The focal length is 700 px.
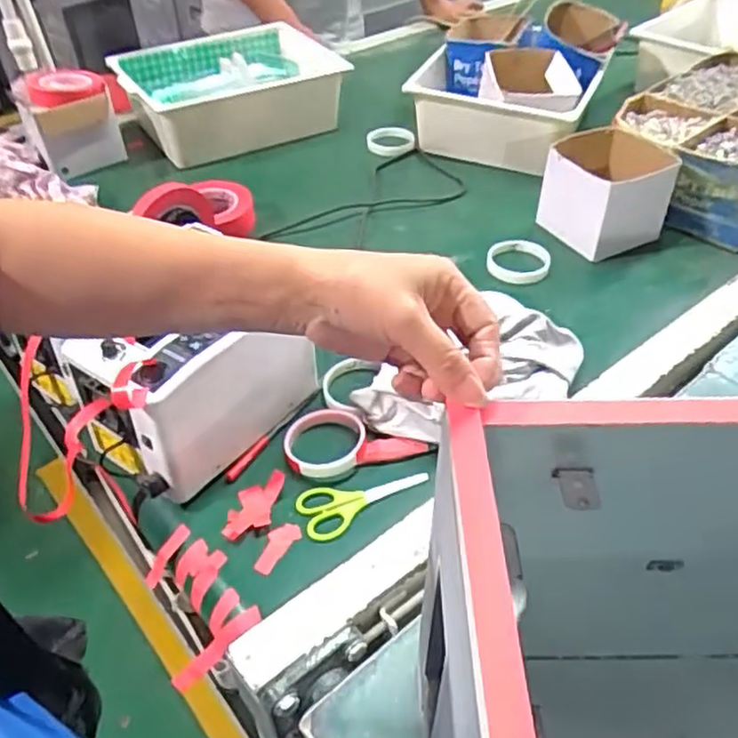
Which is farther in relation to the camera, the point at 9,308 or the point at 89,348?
the point at 89,348

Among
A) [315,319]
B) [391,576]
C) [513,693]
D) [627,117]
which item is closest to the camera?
[513,693]

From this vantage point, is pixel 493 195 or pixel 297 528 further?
pixel 493 195

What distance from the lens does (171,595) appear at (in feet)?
2.927

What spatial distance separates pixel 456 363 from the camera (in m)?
0.327

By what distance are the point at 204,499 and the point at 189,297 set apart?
1.197ft

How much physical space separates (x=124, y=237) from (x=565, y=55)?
1000 millimetres

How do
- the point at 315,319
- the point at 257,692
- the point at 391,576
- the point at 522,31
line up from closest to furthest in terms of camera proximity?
the point at 315,319 → the point at 257,692 → the point at 391,576 → the point at 522,31

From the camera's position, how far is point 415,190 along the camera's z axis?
1111 mm

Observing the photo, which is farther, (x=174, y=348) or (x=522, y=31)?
(x=522, y=31)

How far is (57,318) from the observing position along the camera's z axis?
364 millimetres

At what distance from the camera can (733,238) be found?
976mm

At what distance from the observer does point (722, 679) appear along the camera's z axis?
0.558m

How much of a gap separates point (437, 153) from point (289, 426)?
0.645 m

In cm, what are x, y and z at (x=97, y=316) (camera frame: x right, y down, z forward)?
(-14.0, -2.7, 36.2)

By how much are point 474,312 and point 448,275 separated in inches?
0.90

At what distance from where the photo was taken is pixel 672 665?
1.852 feet

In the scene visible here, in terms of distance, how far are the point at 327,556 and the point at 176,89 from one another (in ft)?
3.226

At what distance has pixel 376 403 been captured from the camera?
73.7 centimetres

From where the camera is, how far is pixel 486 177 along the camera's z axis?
1.166 m

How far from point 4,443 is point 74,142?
67.4 cm

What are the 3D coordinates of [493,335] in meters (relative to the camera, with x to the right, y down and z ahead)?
(0.061, -0.016, 0.344)

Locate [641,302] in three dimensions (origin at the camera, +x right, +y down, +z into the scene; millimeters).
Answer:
(356, -86, 916)
